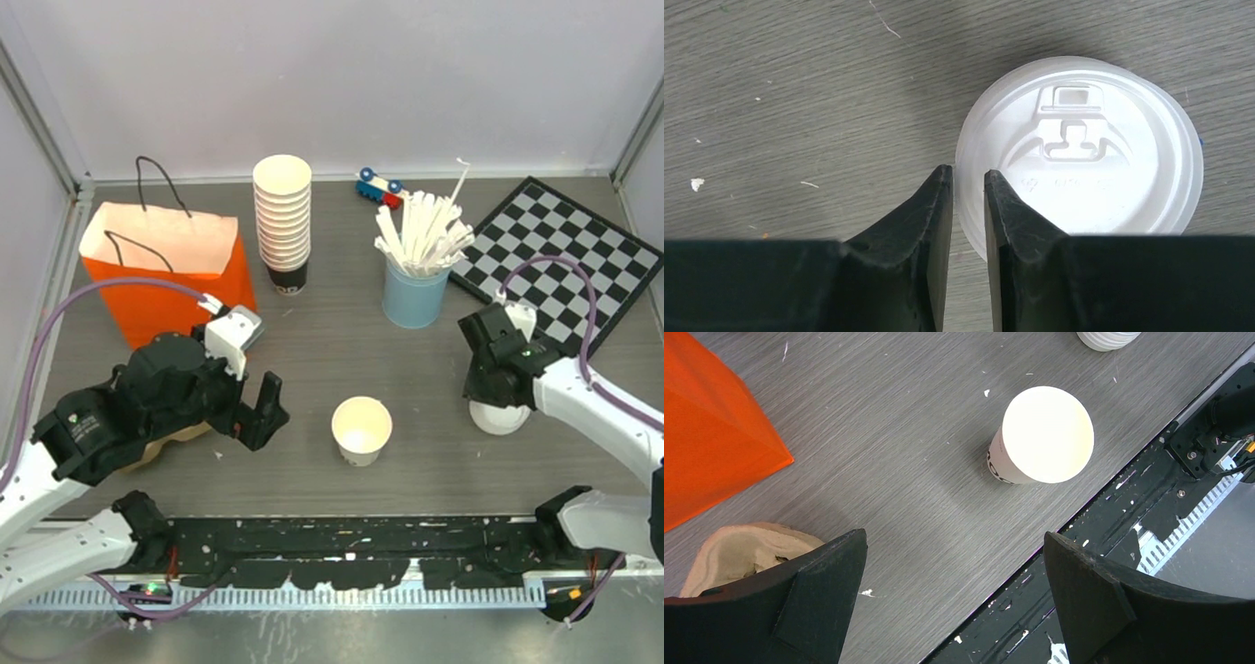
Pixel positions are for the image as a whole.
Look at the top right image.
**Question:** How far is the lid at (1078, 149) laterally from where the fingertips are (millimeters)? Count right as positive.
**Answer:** 45

